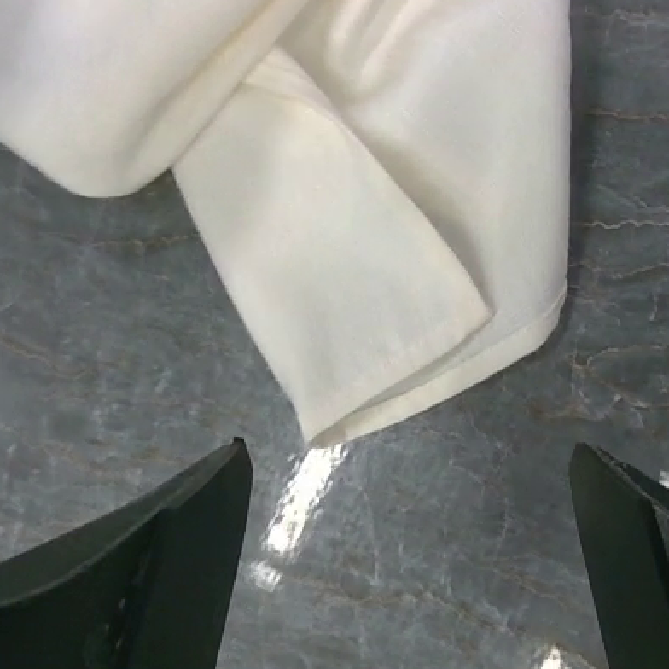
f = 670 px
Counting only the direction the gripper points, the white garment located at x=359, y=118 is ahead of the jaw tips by 4.8 inches.
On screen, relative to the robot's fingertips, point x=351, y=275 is higher.
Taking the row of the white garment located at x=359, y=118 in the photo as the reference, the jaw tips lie below it.
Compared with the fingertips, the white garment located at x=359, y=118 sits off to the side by 0.6 inches to the left.
